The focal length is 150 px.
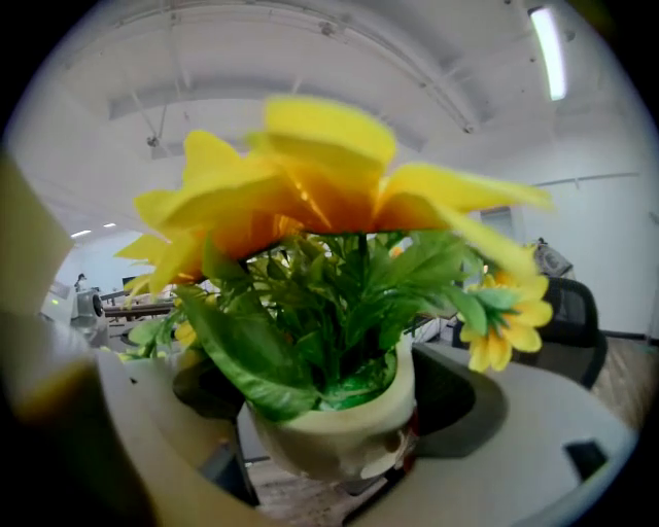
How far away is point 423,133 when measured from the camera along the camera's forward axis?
82.23 inches

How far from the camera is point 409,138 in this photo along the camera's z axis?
223.6 centimetres

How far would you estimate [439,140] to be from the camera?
2.135 meters

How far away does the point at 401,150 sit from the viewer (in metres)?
2.518

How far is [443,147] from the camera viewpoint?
2142 mm

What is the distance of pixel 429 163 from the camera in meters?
2.443

